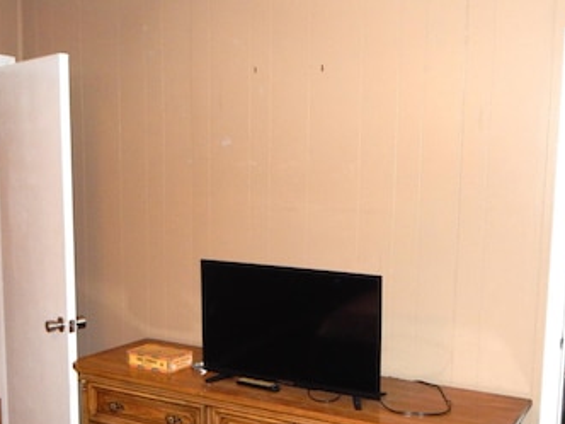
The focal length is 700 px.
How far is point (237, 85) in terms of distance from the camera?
9.74 feet

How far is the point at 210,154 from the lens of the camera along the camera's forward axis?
120 inches

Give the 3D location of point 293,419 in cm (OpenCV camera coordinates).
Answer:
(4, 71, 235)

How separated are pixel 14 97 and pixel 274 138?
1.24 m

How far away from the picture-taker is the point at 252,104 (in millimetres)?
2939

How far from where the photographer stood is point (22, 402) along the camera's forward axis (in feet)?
11.2

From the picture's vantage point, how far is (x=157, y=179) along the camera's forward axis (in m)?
3.21

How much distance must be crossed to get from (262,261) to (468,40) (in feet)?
3.96

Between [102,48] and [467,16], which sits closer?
[467,16]

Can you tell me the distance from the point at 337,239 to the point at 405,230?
29 cm

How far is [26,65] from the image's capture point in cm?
319

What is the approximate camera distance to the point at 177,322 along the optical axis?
3177 millimetres

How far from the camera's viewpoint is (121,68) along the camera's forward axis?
10.8ft

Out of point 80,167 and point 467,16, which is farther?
point 80,167

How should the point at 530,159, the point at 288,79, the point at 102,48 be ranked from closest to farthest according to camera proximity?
the point at 530,159 → the point at 288,79 → the point at 102,48

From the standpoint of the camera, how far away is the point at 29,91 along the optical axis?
3154 millimetres

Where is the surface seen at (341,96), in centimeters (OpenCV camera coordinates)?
(23, -45, 273)

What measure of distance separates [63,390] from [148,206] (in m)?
0.88

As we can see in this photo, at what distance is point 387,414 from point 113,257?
165cm

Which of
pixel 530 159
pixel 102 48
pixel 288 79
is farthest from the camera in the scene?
pixel 102 48

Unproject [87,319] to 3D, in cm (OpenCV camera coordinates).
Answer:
(-95, 53, 348)

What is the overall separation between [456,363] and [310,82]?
1.23 m

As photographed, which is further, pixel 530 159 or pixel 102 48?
pixel 102 48
